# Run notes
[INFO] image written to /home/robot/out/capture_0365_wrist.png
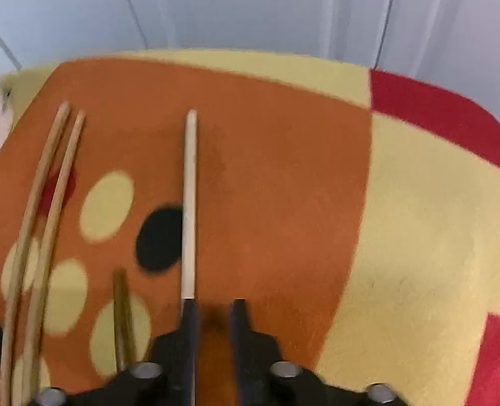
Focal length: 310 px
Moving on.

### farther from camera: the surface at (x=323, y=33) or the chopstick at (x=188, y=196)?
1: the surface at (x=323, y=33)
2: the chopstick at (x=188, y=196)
1: the surface at (x=323, y=33)

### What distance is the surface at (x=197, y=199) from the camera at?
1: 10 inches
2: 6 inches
2: 6 inches

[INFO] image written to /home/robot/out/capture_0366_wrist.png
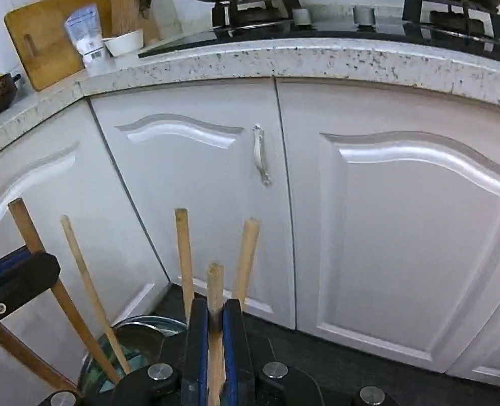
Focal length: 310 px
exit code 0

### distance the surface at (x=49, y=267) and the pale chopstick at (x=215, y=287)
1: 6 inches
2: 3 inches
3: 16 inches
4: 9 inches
2: 3 inches

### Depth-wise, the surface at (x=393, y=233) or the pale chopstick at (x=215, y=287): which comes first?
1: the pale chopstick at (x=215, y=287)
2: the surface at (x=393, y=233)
1: the pale chopstick at (x=215, y=287)

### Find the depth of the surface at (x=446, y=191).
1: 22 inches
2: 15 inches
2: 15 inches

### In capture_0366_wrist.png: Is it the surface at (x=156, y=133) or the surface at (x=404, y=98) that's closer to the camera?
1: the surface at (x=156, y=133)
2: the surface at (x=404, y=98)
2: the surface at (x=404, y=98)

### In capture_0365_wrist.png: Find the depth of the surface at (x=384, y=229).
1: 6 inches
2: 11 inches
1: 6 inches

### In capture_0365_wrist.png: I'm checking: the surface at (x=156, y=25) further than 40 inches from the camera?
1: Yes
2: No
2: No

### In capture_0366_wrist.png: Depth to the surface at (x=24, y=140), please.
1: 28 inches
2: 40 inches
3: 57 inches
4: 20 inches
4: 20 inches

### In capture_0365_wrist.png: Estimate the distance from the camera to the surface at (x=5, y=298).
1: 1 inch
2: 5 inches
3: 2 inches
2: 5 inches

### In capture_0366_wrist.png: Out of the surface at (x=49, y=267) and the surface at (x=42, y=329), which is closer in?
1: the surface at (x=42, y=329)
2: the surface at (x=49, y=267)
2: the surface at (x=49, y=267)

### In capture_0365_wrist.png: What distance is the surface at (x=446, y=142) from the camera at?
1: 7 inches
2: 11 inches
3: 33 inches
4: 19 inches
1: 7 inches

